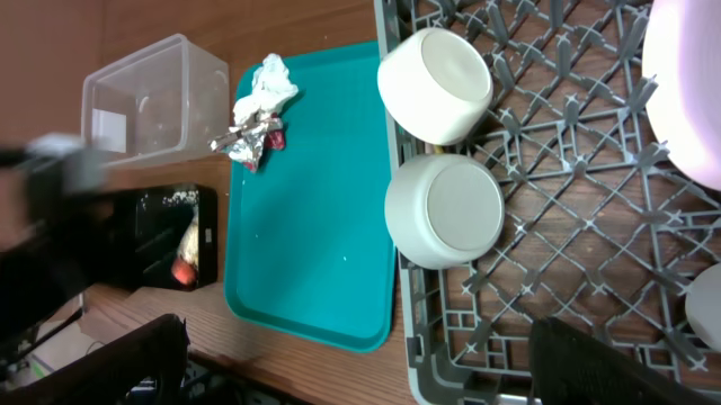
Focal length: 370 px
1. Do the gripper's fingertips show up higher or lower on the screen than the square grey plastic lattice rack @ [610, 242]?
Lower.
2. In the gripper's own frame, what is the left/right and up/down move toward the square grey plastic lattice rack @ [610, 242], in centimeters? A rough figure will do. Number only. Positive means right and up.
(24, -11)
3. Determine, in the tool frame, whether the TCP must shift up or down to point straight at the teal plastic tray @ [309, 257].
down
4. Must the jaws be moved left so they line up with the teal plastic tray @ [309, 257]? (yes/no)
Yes.
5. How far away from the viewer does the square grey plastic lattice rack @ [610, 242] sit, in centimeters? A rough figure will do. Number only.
35
